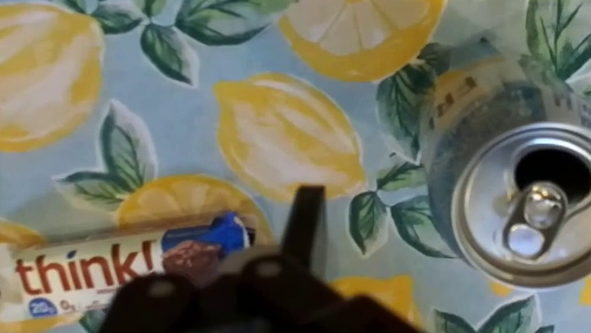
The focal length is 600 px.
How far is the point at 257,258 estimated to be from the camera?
0.120m

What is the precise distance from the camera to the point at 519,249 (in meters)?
0.174

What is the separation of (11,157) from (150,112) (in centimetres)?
7.6

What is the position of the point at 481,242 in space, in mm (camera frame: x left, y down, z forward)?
(-56, 23, 177)

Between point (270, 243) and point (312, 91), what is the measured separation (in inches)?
3.38

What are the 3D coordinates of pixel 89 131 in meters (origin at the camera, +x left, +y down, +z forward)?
(0.101, -0.018, 0.317)

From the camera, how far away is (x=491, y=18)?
0.876 ft

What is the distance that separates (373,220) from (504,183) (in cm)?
14.4

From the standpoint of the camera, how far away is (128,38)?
11.72 inches

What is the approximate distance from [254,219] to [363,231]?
0.057m

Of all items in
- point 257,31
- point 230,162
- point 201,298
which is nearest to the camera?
point 201,298

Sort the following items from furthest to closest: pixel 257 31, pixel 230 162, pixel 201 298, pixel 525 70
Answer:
1. pixel 230 162
2. pixel 257 31
3. pixel 525 70
4. pixel 201 298

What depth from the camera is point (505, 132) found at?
0.164 metres

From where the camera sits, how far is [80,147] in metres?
0.320

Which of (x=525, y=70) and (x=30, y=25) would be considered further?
(x=30, y=25)

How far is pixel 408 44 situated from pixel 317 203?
15.4 centimetres

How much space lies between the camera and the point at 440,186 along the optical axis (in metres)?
0.180

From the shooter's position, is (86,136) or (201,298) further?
(86,136)

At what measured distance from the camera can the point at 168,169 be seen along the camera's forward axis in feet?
1.043

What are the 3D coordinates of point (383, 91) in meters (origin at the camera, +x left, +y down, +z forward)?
(-0.043, -0.036, 0.287)

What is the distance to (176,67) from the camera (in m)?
0.299

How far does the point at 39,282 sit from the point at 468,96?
9.52 inches

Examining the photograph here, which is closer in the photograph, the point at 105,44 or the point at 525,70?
the point at 525,70
